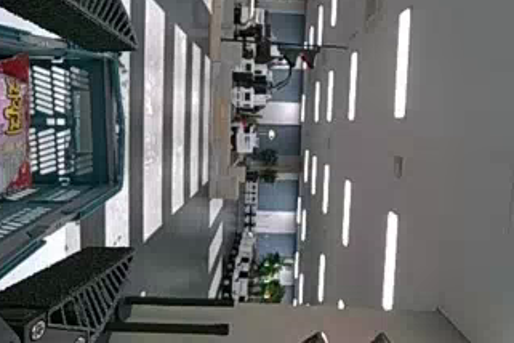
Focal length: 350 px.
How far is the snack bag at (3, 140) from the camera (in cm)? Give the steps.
True size ≈ 16.3 cm
Edge pixels: (2, 61), (4, 193)
Apparent size = √((4 − 2)² + (193 − 61)²) = 132 px
Distance from the camera = focal length × true size ÷ apparent size = 350 × 16.3 ÷ 132 = 43.2 cm
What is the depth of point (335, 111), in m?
8.092
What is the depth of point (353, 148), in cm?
635.9
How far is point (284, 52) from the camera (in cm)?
643.3
